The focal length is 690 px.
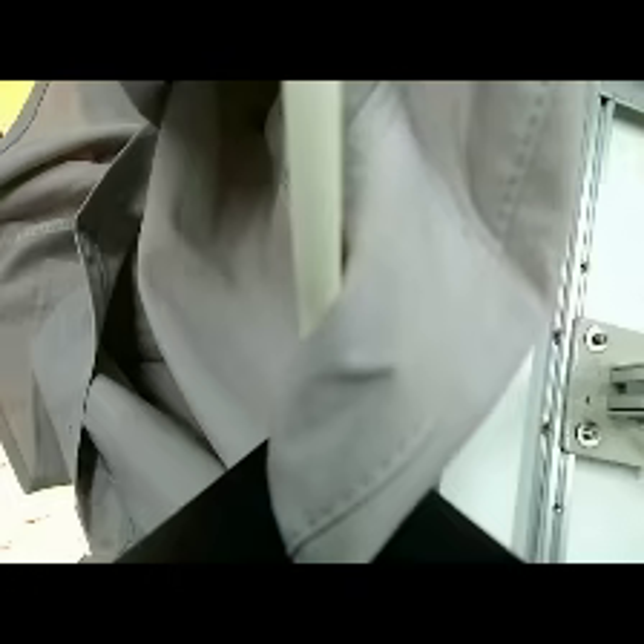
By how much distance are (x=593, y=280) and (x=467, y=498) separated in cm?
19.3

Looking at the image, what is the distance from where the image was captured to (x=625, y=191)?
0.538 m

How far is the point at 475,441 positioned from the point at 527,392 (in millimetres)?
55

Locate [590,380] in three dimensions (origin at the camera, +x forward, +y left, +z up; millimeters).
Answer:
(497, -209, -35)

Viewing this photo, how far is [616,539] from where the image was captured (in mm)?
505

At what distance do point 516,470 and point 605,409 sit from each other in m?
0.079

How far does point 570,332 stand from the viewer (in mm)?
505

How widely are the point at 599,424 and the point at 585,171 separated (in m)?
0.192

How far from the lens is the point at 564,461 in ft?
1.613

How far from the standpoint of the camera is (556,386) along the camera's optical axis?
1.626 feet

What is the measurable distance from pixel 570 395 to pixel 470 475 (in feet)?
0.308

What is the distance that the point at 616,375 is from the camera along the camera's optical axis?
494mm

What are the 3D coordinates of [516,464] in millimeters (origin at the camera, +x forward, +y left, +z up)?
(489, -153, -93)

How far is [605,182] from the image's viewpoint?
53.4 centimetres

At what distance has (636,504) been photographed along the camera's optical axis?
0.514 meters

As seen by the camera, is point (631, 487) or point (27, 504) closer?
point (27, 504)

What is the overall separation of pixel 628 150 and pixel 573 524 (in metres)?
0.292

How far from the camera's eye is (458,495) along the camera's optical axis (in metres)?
0.473

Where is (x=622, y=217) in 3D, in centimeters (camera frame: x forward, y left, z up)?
(53.5, -25.0, 9.0)
